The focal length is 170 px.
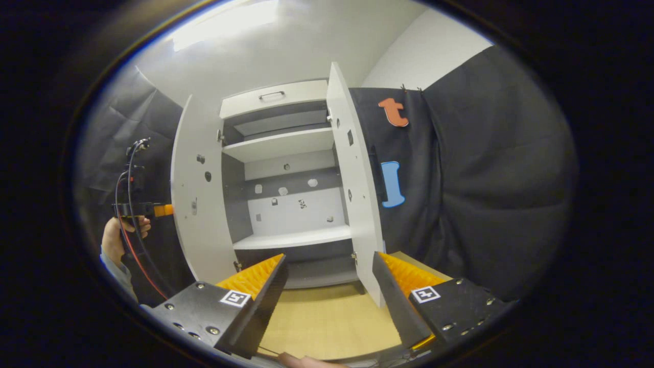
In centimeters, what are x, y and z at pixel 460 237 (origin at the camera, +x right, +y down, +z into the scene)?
(94.7, 40.3, 83.0)

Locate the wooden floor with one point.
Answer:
(327, 322)

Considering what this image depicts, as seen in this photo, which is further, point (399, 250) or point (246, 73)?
point (246, 73)

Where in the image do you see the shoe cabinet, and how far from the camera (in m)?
(284, 145), 0.695 m

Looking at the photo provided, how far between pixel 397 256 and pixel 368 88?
55.70 inches

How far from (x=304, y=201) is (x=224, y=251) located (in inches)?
19.30

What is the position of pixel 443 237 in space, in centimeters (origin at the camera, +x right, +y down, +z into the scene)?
(87.9, 42.6, 96.8)

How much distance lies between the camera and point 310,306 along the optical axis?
529 millimetres

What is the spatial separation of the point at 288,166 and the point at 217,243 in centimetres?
55.8

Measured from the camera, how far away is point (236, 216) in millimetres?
662

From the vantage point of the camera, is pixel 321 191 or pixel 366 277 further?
pixel 321 191

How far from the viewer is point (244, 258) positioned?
0.599 meters

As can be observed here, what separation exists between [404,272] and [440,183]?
1142 mm

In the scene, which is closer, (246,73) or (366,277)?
(366,277)

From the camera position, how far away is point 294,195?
84.4 cm

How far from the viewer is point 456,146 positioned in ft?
2.706

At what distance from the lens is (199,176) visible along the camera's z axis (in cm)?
43.0

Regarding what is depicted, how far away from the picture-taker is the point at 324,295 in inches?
24.50

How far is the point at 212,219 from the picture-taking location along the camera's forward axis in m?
0.469

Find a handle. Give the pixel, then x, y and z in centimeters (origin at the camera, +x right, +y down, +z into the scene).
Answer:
(271, 95), at (-24.0, -44.8, 56.3)
